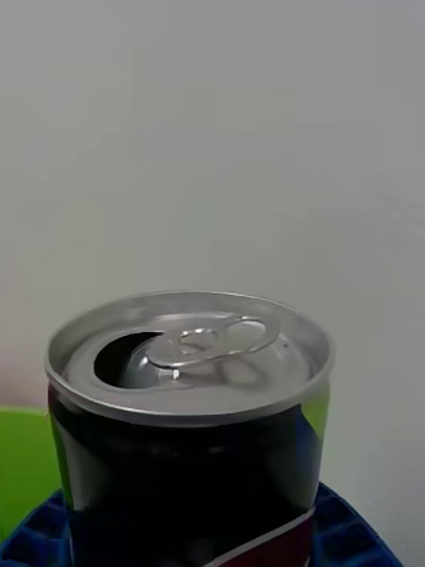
d(the surface at (x=337, y=20), the surface at (x=76, y=185)) (m) = 0.174
sensor-to-surface at (x=65, y=224) distance (m) = 0.327
spatial distance the surface at (x=260, y=284) to the surface at (x=65, y=224) (m) = 0.146
depth reading for the surface at (x=337, y=20) (m) = 0.195
nearer to lens (the surface at (x=414, y=422) / the surface at (x=92, y=80)) = surface at (x=414, y=422)
larger camera distance the surface at (x=344, y=472) or the surface at (x=76, y=185) = surface at (x=76, y=185)
3D dist the surface at (x=92, y=80) to the surface at (x=414, y=422) (m) = 0.232
